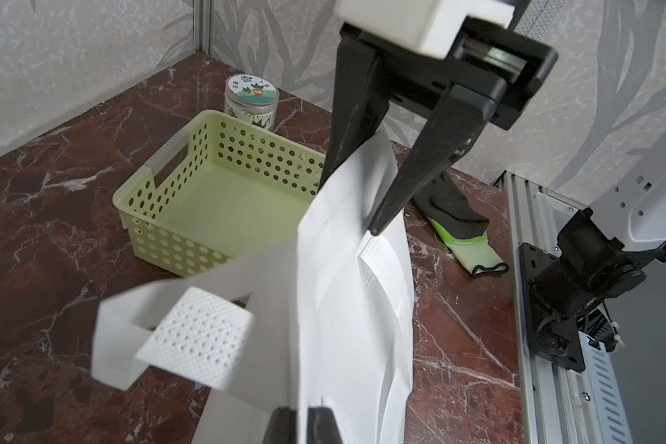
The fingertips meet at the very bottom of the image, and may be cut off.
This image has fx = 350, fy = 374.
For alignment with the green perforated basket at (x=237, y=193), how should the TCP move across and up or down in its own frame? 0.094 m to the left and 0.098 m down
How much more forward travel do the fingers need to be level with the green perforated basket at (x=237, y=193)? approx. 0.413 m
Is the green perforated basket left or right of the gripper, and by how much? 0.094 m to the left
